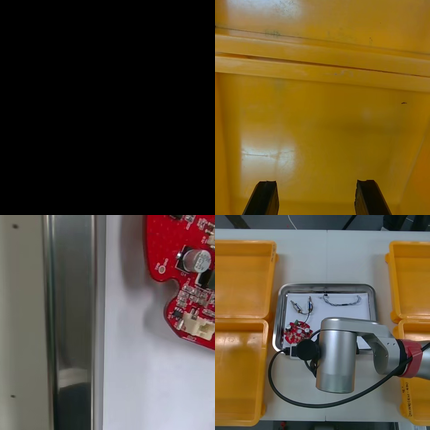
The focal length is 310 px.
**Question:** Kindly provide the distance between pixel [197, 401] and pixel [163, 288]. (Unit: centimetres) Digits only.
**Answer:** 5.5

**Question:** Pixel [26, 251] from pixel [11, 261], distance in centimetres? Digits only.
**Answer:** 0.6

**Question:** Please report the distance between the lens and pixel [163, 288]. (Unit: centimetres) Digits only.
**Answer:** 12.8

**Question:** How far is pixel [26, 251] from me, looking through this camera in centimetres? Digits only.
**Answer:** 11.2

